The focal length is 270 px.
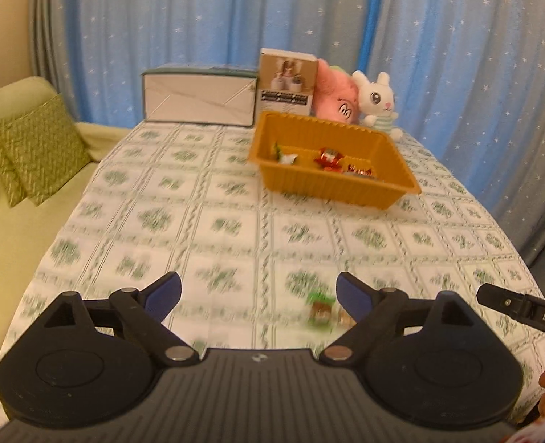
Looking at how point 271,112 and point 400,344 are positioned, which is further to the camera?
point 271,112

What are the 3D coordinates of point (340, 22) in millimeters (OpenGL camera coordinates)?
(214, 590, -634)

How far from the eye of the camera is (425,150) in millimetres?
696

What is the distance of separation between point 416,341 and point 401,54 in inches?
35.40

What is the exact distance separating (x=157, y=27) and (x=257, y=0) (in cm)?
39.8

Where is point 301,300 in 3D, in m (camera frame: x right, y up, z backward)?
(0.032, -0.086, -0.288)

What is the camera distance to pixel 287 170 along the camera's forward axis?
0.377 metres

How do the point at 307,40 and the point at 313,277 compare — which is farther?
the point at 307,40

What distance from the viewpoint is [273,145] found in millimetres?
538

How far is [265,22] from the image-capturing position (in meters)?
0.719

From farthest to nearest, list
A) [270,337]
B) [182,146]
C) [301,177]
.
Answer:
[182,146]
[301,177]
[270,337]

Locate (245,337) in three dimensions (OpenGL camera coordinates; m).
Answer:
(-0.025, -0.113, -0.246)

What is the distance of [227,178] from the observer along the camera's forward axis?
44.5 centimetres

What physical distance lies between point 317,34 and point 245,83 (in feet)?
1.298

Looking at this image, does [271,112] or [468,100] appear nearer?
[271,112]

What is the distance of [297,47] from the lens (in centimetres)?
76.7

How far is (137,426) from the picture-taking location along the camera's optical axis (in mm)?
35

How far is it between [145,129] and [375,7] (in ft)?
2.495

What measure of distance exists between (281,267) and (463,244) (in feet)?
1.109

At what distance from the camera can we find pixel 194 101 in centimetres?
57.2

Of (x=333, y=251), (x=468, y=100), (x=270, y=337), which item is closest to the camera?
(x=270, y=337)

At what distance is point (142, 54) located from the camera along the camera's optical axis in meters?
0.847

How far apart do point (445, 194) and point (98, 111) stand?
1.422 m
